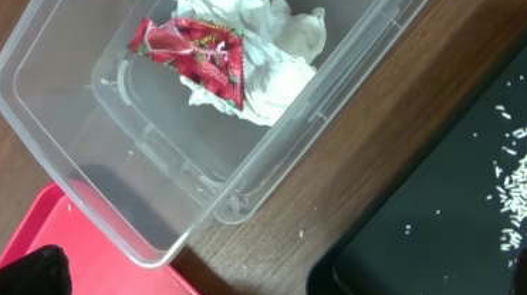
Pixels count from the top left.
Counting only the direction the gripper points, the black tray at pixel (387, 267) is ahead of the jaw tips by 18 cm.
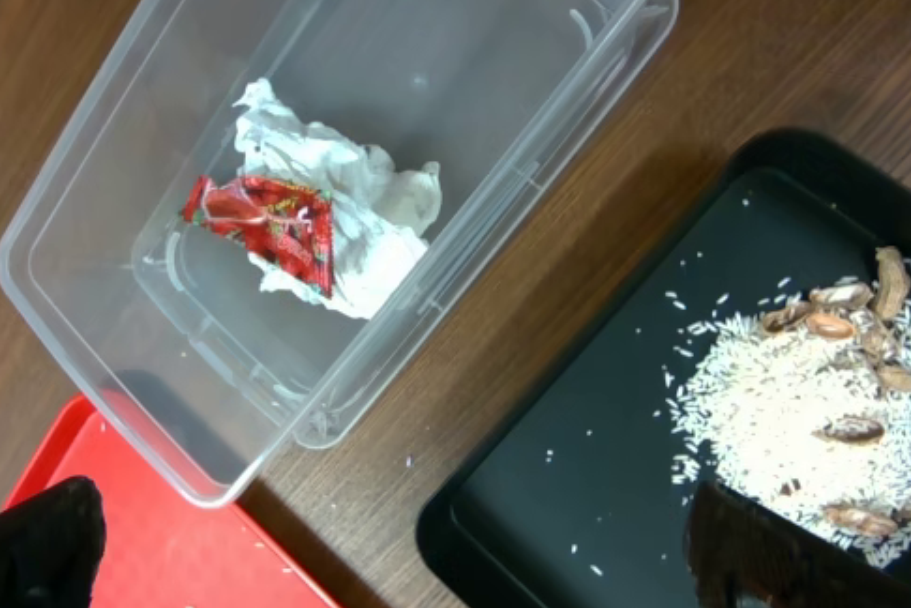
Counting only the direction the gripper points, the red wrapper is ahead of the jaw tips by 25 cm.
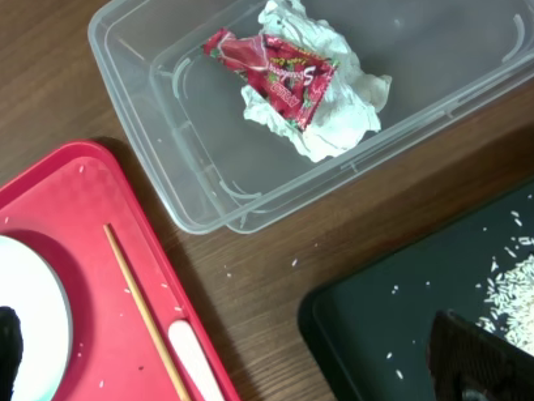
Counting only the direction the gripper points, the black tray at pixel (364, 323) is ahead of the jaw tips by 18 cm.
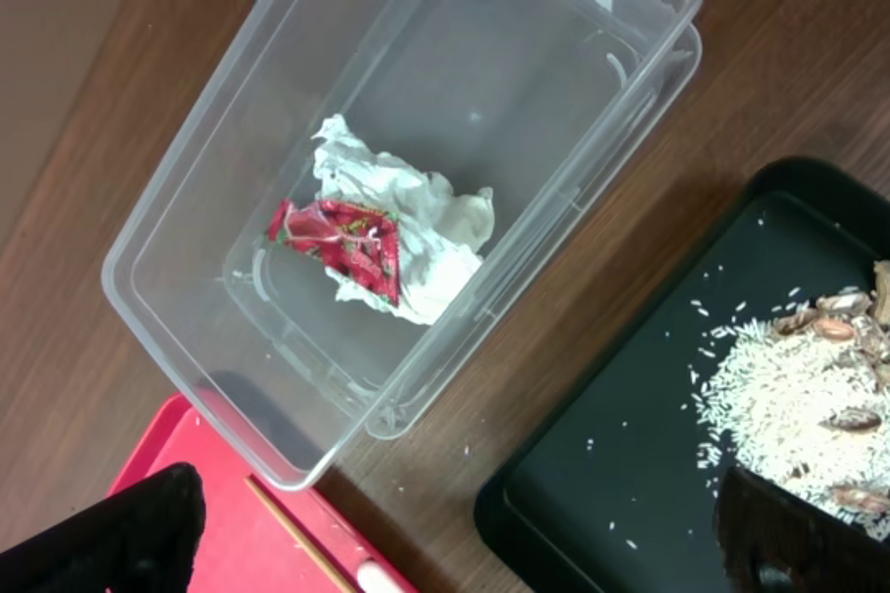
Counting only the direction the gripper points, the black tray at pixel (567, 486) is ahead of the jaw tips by 18 cm.
